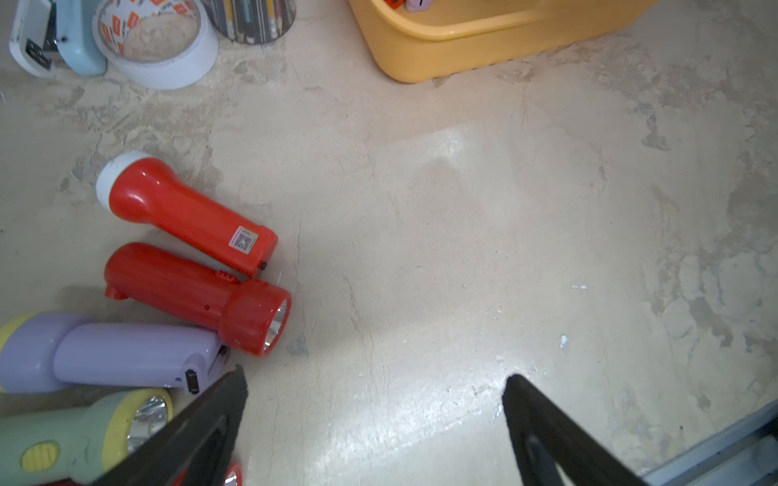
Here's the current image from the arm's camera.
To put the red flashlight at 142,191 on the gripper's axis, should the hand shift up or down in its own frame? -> In the gripper's own frame, the vertical direction toward the red flashlight at 142,191 is up.
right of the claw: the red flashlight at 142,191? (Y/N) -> N.
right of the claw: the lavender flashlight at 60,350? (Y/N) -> N.
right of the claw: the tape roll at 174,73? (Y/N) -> N.
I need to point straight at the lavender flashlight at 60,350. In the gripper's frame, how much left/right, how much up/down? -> Move the gripper 19.2 centimeters left and 4.4 centimeters down.
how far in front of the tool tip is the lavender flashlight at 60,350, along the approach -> 5.5 centimeters ahead.
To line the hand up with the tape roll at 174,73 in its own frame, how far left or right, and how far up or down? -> Aligning the claw with the tape roll at 174,73 in the gripper frame takes 17.8 centimeters left and 10.0 centimeters up.
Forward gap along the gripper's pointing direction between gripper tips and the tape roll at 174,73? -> Still 21.0 centimeters.
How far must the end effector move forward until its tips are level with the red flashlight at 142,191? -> That'd be 11.8 centimeters.
